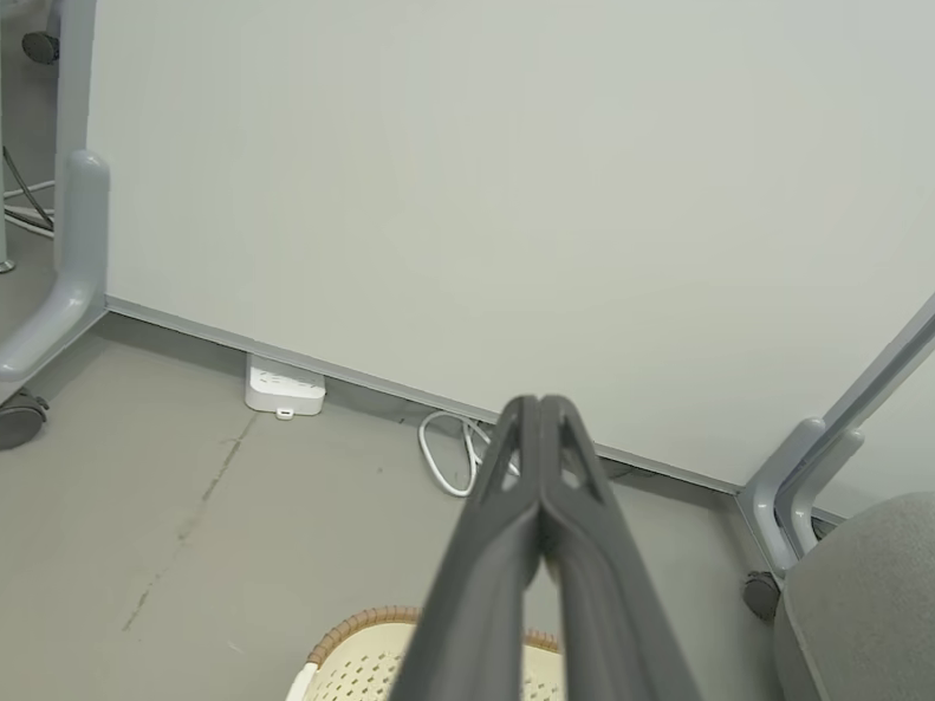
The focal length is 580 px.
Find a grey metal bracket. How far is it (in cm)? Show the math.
Position in the image: (70, 311)
Edges: (2, 403), (109, 188)
Span in pixels = √((109 − 2)² + (403 − 188)²) = 240 px
True span ≈ 23.9 cm
Distance from the camera = focal length × true span ÷ span in pixels = 580 × 23.9 ÷ 240 = 57.8 cm
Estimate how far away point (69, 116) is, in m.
0.550
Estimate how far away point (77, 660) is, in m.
0.448
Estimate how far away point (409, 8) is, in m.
0.523
